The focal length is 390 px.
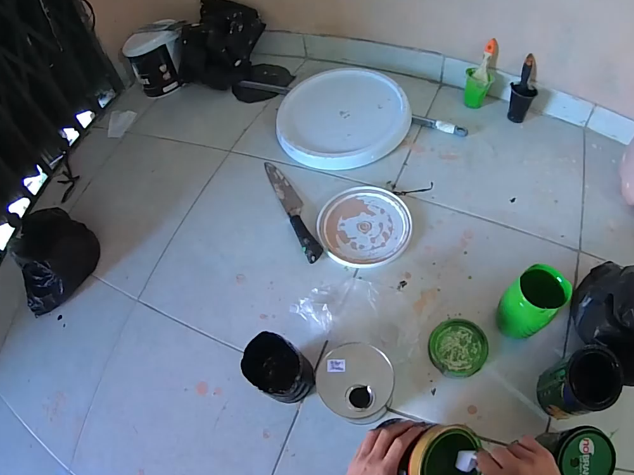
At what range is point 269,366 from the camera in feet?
1.984

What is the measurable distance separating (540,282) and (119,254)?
0.824 meters

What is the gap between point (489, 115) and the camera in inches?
33.65

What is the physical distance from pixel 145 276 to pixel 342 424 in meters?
0.486

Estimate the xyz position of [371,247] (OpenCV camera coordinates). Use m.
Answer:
(0.100, 0.019, 0.710)

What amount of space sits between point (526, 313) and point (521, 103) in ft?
1.798

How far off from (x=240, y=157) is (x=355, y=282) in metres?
0.425

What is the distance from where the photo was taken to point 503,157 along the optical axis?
2.555ft

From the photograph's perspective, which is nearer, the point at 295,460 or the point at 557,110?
the point at 295,460

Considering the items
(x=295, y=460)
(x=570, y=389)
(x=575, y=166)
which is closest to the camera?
(x=570, y=389)

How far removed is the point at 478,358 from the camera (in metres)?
0.572

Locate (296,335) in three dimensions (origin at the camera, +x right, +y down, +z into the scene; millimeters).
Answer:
(-37, 161, 638)

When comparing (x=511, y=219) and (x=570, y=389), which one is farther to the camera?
(x=511, y=219)

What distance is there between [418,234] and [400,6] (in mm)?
595

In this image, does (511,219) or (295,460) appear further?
(511,219)

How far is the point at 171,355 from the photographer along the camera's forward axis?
2.157ft

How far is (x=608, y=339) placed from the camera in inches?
16.91

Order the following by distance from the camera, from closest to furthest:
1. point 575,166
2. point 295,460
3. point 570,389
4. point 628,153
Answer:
1. point 570,389
2. point 295,460
3. point 628,153
4. point 575,166

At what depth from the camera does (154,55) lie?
1000 millimetres

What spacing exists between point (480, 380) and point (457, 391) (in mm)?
44

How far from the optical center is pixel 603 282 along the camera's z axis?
0.493 metres

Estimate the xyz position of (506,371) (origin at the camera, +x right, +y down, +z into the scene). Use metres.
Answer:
(0.307, 0.221, 0.561)

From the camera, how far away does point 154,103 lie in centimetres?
107.9
